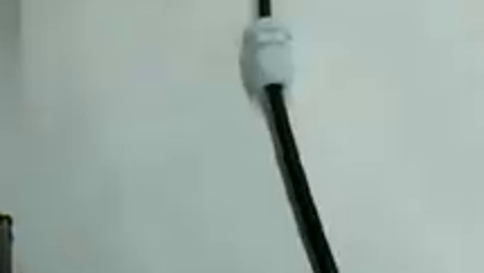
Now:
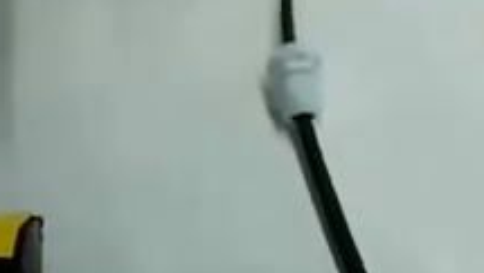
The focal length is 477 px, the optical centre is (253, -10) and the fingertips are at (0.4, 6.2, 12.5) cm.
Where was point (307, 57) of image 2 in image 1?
[279, 31]
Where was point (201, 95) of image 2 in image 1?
[185, 72]
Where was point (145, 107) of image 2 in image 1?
[131, 76]
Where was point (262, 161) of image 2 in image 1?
[237, 137]
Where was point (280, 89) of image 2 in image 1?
[252, 61]
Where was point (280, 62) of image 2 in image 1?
[253, 35]
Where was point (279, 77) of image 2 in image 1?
[252, 49]
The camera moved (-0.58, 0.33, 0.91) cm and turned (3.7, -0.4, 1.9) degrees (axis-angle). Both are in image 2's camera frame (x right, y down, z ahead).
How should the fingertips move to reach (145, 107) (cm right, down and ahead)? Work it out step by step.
In image 1: (131, 76)
Lens distortion: small
Without the rotation = (131, 76) rotated by (-3.7, 0.4, -1.9) degrees = (136, 112)
Disparity in x = 136 - 145 = -9 px, too small to triangulate
Depth ≈ 20.4 cm
Right of the camera ≈ -4.8 cm
Down from the camera ≈ 5.2 cm
Offset = (right, down, depth) - fingertips = (-4.8, 5.2, 20.4) - (0.4, 6.2, 12.5) = (-5.2, -1.0, 7.9) cm
Between the fingers? no
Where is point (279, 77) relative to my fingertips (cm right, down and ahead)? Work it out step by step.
In image 1: (252, 49)
Lens distortion: too large to triangulate
Depth ≈ 20.2 cm
Right of the camera = (x - centre x) × depth / focal length = (279 - 253) × 20.2 / 477 = 1.1 cm
Down from the camera = (y - centre y) × depth / focal length = (77 - (-10)) × 20.2 / 477 = 3.7 cm
Offset = (right, down, depth) - fingertips = (1.1, 3.7, 20.2) - (0.4, 6.2, 12.5) = (0.7, -2.5, 7.7) cm
Between the fingers? no
